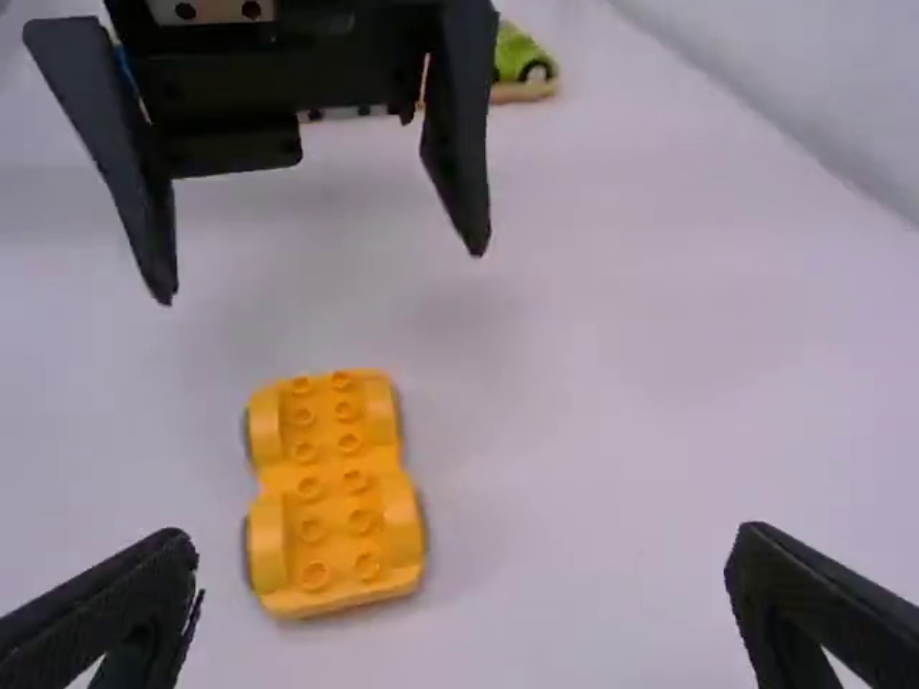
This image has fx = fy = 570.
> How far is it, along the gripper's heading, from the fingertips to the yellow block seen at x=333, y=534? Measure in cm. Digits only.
7.5
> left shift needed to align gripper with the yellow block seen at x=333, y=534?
yes
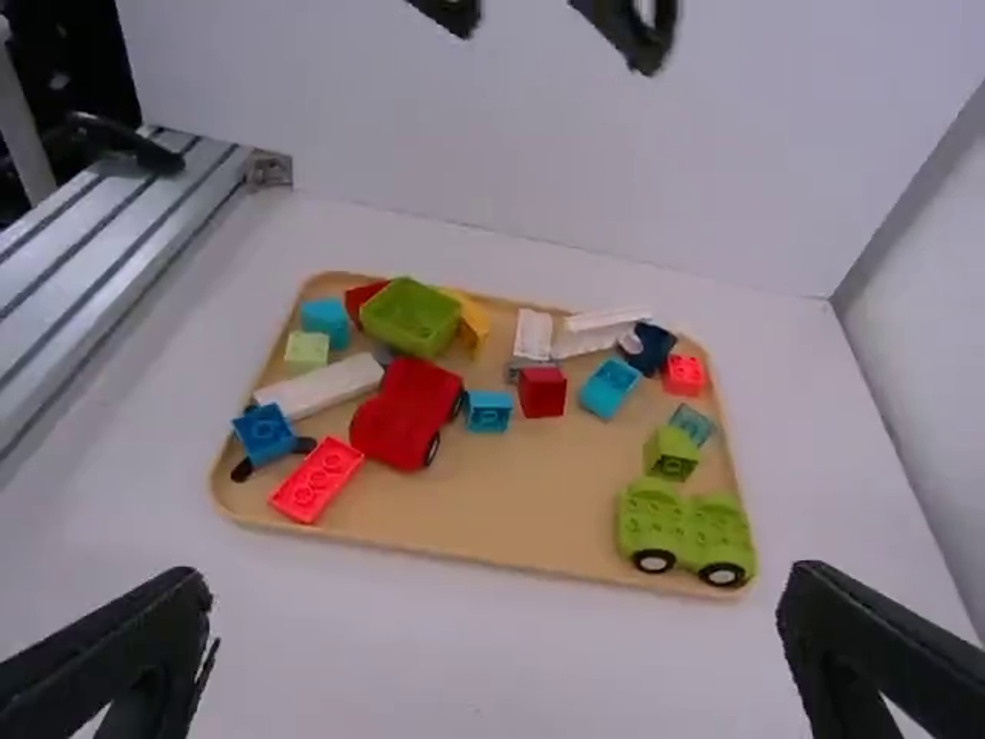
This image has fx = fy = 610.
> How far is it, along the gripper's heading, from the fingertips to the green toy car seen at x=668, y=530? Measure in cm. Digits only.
25.3
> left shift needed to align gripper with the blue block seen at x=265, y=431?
yes
